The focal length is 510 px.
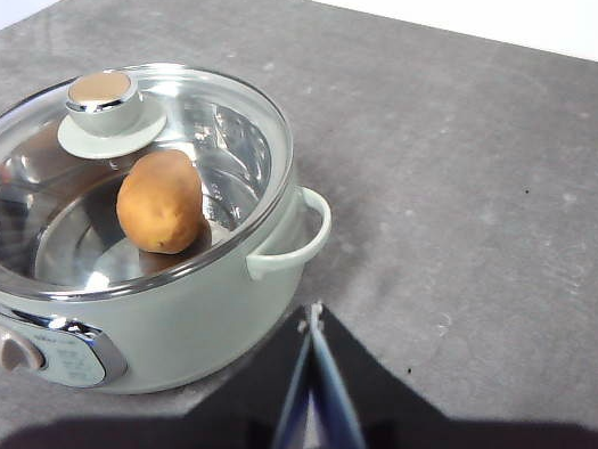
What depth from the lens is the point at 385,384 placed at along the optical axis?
89mm

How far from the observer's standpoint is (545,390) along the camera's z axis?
1.230 feet

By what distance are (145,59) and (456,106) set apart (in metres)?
0.43

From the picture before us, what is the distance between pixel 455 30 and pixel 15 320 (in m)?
0.68

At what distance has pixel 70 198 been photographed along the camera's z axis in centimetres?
44.9

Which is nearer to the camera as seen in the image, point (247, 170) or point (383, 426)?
point (383, 426)

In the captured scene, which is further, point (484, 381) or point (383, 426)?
point (484, 381)

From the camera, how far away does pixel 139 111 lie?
1.094 ft

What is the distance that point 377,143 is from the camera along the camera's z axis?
577 millimetres

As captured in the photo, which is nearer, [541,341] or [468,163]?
[541,341]

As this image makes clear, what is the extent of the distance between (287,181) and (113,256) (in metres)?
0.19

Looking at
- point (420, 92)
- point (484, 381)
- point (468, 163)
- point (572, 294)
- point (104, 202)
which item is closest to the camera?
point (484, 381)

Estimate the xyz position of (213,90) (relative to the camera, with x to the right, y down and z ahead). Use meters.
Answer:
(-0.071, -0.111, 0.427)

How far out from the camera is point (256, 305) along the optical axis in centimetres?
35.9

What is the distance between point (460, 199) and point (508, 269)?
0.299ft

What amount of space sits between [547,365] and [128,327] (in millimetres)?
303

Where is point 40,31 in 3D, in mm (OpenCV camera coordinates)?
(-397, -297, 801)

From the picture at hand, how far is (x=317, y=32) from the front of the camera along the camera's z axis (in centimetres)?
75.8

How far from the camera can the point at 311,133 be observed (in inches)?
23.44

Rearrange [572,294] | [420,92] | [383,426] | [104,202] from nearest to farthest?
[383,426] → [572,294] → [104,202] → [420,92]

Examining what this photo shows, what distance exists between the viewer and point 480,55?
0.69 metres

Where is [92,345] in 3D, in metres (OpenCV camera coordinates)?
(-0.122, 0.072, 0.309)
